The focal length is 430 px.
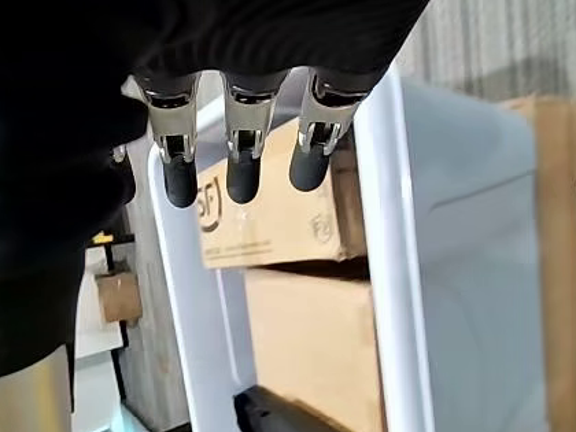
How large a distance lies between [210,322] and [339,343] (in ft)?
0.773

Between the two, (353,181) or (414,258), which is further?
(353,181)

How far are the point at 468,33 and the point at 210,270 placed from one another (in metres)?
0.490

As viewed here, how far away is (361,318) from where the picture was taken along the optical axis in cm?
42.4

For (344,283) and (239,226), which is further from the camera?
(239,226)

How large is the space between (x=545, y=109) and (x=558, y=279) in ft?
0.610

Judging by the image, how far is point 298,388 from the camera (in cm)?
51.3

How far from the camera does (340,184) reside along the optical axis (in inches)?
15.53

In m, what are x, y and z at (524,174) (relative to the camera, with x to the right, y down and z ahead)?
(0.234, -0.039, 0.486)

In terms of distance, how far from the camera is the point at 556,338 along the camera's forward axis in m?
0.519

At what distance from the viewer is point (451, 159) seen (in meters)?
0.355

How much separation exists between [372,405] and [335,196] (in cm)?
20.6

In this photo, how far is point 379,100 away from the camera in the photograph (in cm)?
28.7

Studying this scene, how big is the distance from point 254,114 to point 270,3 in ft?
0.224

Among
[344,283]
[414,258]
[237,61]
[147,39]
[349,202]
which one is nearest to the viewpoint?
[147,39]

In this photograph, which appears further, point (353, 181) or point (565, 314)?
point (565, 314)

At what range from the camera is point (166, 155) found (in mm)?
156

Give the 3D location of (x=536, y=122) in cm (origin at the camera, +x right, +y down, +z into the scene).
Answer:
(25.8, -9.5, 51.6)

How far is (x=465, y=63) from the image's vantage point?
2.242ft

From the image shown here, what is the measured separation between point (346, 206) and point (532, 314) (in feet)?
0.812

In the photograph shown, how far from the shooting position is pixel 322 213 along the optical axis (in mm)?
404

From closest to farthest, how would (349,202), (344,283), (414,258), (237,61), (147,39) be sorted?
(147,39), (237,61), (414,258), (349,202), (344,283)

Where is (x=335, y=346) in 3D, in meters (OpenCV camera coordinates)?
(0.050, 0.138, 0.457)
